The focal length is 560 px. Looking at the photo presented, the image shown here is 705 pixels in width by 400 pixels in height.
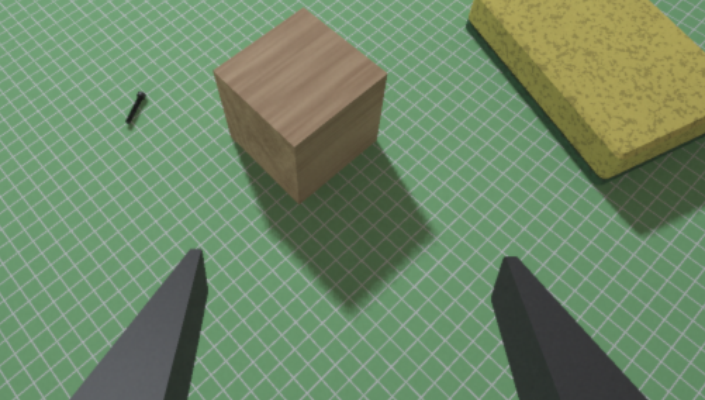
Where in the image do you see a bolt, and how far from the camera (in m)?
(135, 106), 0.279 m

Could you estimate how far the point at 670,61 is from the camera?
27.5cm

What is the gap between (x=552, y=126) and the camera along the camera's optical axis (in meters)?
0.283

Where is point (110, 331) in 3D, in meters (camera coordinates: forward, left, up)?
(0.232, 0.104, -0.057)

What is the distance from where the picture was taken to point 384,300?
0.245 meters

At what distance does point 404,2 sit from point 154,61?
0.146m

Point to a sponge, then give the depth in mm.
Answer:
[601, 64], 272 mm

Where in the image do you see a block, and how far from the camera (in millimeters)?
[301, 102], 226 millimeters

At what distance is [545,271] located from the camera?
0.255 m

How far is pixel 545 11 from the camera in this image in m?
0.286

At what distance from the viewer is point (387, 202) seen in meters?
0.266

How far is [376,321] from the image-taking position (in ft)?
0.791

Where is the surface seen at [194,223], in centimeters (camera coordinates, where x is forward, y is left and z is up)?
(25.6, 7.4, -1.1)

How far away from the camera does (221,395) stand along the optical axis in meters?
0.224
